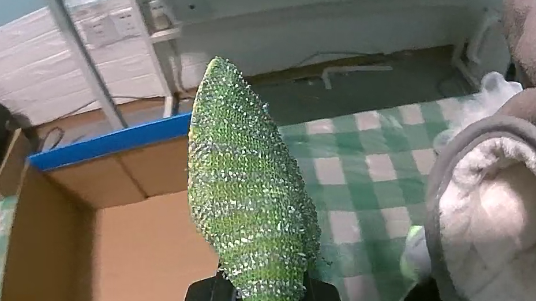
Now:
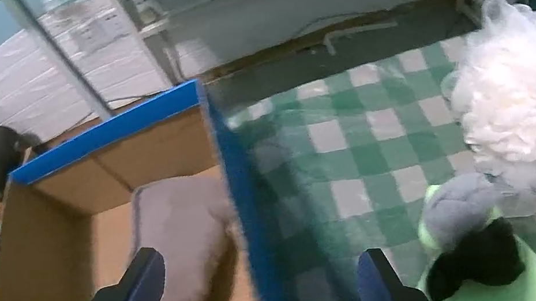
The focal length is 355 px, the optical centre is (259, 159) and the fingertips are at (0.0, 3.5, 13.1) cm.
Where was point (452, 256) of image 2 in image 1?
[426, 287]
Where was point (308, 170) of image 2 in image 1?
[310, 198]
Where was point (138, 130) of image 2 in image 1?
[162, 140]
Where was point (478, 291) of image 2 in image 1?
out of view
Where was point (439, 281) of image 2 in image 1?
out of view
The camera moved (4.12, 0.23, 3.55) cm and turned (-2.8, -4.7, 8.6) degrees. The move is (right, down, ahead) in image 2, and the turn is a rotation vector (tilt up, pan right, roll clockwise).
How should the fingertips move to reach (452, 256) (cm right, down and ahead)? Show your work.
In image 1: (426, 287)
Lens distortion: too large to triangulate
Estimated depth: about 22.9 cm
Right of the camera: about 14.4 cm
Down from the camera: about 7.2 cm
Offset = (right, down, depth) - fingertips = (14.4, 7.2, 22.9) - (0.0, 3.5, 13.1) = (14.4, 3.7, 9.8) cm
If I closed now, would that point be between the fingertips? no
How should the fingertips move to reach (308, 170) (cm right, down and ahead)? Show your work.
In image 1: (310, 198)
Lens distortion: small
With the camera's turn undone = (310, 198) rotated by (2.8, 4.7, -8.6) degrees = (344, 171)
Shift in x = 344 - 308 = 36 px
Pixels from centre = 344 - 259 = 85 px
Depth = (focal length * move right - pixels from centre * move ahead) / shift = (355 * 4.12 - 85 * 3.55) / 36 = (1462.6 - 301.75) / 36 = 1160.85 / 36 = 32.2 cm
Right of the camera = (x - centre x) * depth / focal length = (308 - 259) * 32.2 / 355 = 4.4 cm
Down from the camera = (y - centre y) * depth / focal length = (170 - 159) * 32.2 / 355 = 1.0 cm
Offset = (right, down, depth) - fingertips = (4.4, 1.0, 32.2) - (0.0, 3.5, 13.1) = (4.4, -2.5, 19.1) cm
If I closed now, would that point be between the fingertips? no
